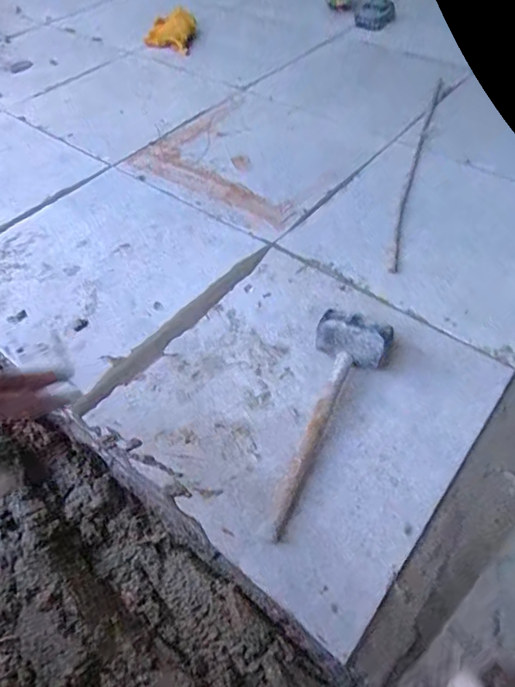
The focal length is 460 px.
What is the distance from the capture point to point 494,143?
3.088 feet

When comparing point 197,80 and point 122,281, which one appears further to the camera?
point 197,80

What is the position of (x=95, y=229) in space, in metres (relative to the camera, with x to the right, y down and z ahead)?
(-0.286, -0.201, 0.813)

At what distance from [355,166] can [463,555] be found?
70.0 centimetres

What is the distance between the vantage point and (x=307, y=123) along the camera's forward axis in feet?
3.257

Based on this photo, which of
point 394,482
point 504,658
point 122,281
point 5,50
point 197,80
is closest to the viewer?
point 504,658

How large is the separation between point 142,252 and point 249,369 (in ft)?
1.010

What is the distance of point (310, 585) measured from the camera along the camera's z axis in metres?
0.447

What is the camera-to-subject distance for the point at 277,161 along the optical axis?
36.25 inches

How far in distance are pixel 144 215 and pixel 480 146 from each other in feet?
2.253

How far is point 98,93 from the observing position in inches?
45.96

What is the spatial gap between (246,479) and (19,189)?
763 mm

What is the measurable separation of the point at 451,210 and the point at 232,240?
38.2 cm

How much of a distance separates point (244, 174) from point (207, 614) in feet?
2.473

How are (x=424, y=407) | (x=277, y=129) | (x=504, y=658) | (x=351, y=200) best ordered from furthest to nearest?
1. (x=277, y=129)
2. (x=351, y=200)
3. (x=424, y=407)
4. (x=504, y=658)

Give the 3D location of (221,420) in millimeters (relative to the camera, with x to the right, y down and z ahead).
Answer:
(-44, 94, 562)

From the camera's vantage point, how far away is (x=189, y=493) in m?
0.507

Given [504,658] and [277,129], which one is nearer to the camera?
[504,658]

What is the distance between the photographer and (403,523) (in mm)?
478

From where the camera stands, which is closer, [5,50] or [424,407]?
[424,407]

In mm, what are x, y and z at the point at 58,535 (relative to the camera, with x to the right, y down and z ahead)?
(-213, 206, 493)

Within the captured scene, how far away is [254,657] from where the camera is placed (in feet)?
1.426

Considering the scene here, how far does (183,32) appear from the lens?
1.308 meters
